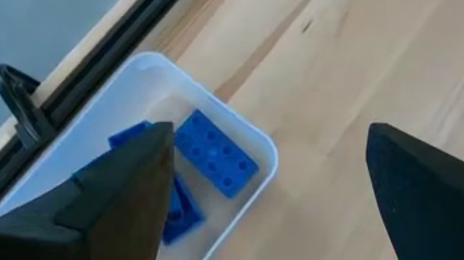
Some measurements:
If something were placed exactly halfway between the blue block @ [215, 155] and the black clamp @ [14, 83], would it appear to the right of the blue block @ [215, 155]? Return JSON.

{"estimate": "no"}

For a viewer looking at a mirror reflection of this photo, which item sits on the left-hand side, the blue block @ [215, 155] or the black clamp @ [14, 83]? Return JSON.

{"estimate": "the blue block"}

